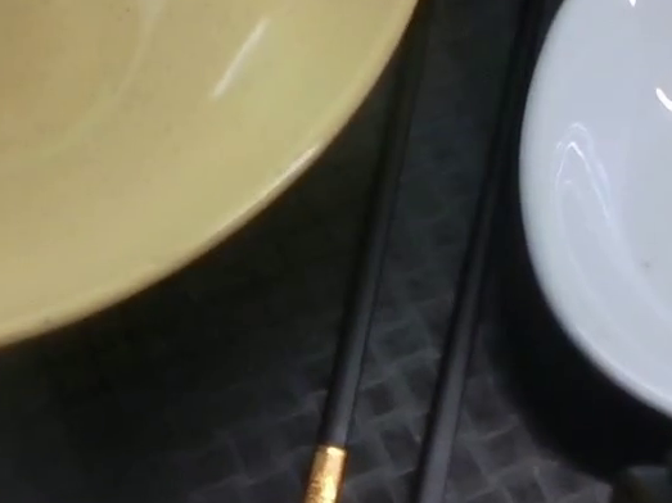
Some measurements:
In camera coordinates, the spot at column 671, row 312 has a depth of 273 millimeters.
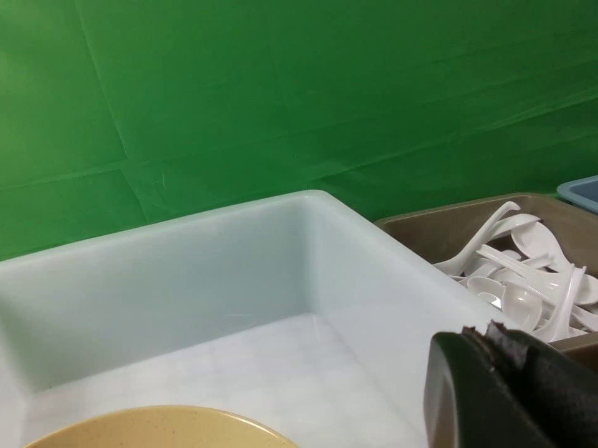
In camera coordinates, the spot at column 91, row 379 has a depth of 588 millimeters.
